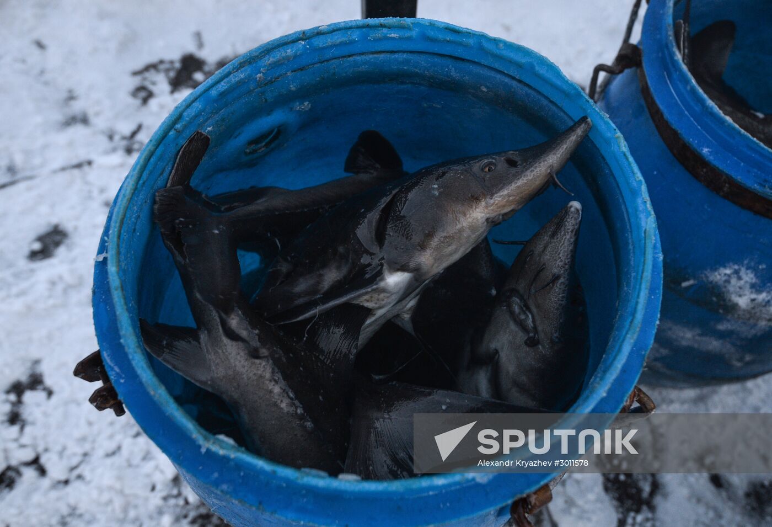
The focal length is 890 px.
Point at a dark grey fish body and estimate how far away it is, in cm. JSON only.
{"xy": [407, 233], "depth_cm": 61.3}
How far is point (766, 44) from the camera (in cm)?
87.0
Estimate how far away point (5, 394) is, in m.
0.761
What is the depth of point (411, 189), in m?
0.621
